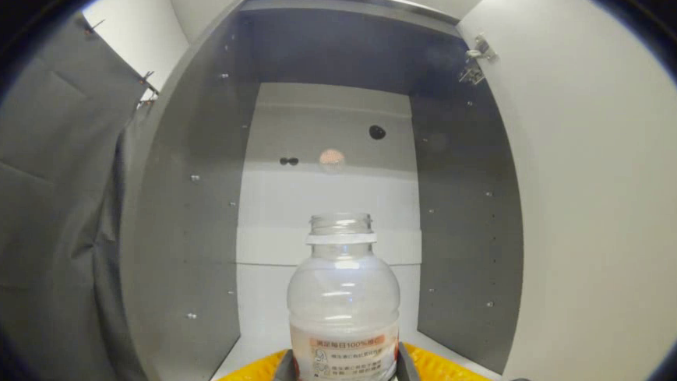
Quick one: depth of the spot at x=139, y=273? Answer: 13.5 cm
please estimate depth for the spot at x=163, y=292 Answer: 16.4 cm
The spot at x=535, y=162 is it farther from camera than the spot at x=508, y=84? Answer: nope
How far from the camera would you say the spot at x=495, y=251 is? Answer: 25.9 cm
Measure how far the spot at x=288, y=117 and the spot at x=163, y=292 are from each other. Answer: 46.3 cm
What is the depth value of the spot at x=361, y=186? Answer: 49.3 cm
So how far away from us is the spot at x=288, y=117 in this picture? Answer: 52.7 cm
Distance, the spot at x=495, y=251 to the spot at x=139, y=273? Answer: 37.1 cm
